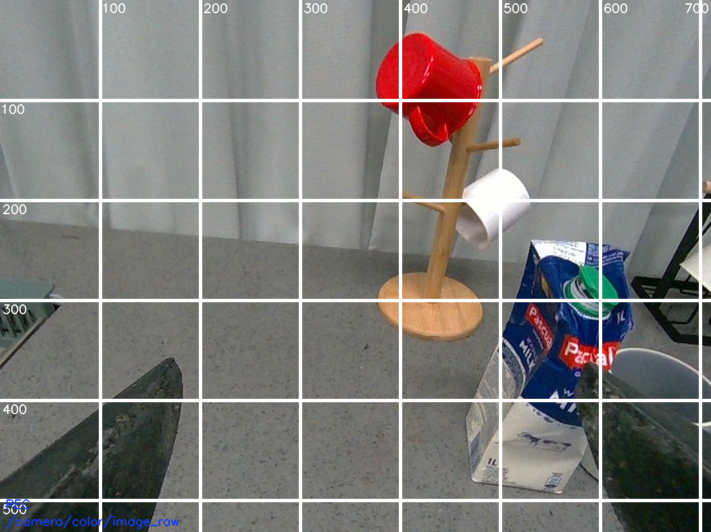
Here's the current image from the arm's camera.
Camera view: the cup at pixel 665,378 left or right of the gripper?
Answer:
right
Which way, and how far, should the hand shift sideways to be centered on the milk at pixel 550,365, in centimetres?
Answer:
right by 13.6
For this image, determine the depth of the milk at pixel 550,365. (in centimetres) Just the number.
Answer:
30.9
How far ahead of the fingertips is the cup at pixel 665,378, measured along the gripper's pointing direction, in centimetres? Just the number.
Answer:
23.3
